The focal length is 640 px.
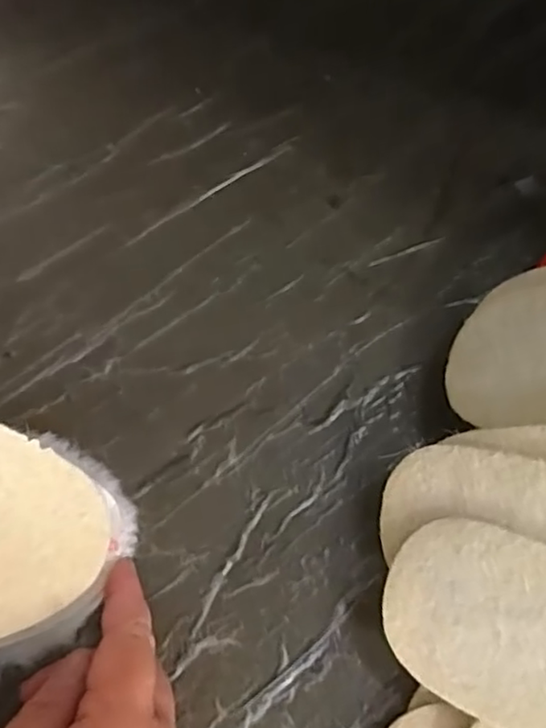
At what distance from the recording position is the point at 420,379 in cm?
31.0

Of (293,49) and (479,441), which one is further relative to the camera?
(293,49)

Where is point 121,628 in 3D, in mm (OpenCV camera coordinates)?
(-55, 96, 238)

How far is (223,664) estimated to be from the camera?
0.27 meters

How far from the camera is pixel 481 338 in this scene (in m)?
0.28

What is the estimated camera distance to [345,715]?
0.26 meters

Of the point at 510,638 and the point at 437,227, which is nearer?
the point at 510,638

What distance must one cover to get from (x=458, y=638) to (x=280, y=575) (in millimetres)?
81

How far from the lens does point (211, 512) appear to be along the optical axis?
294mm

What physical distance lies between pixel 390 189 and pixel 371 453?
15.3 cm

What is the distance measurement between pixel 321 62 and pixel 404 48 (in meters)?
0.06

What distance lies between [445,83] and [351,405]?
217 mm

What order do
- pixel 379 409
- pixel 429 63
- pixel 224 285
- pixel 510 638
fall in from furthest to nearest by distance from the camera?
pixel 429 63
pixel 224 285
pixel 379 409
pixel 510 638

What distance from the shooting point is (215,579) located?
282 millimetres

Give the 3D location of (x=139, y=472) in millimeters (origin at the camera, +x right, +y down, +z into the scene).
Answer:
(-62, 50, 304)

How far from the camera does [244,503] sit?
295 millimetres

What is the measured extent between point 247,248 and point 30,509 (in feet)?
0.56

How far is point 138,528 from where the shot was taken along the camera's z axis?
0.961ft

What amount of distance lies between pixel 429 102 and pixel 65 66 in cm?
23.4

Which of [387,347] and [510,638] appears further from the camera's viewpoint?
[387,347]

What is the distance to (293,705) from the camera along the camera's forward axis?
0.26m

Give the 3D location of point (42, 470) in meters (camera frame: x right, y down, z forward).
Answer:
(-0.094, 0.043, 0.269)

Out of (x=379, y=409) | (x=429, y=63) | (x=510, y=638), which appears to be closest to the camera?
(x=510, y=638)
